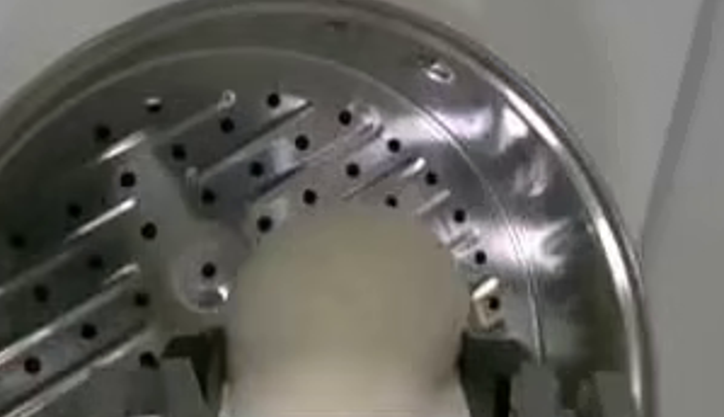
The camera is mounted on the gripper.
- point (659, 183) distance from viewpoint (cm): 62.9
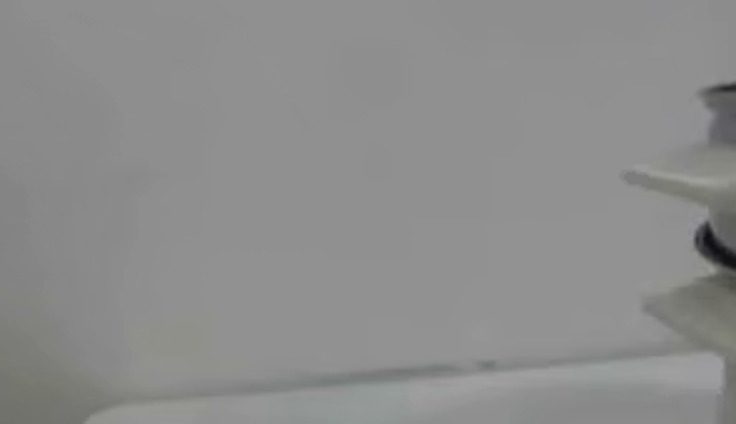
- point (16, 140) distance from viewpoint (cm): 68.0
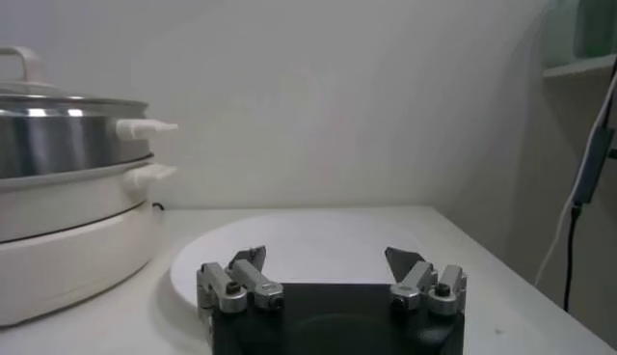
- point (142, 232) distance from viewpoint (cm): 40.8
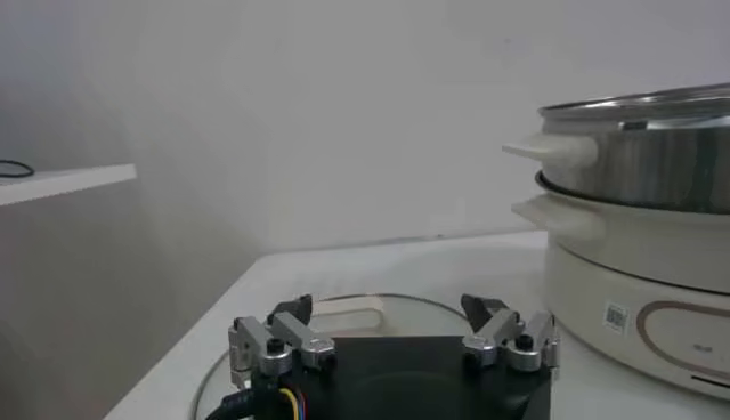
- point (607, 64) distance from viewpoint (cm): 60.1
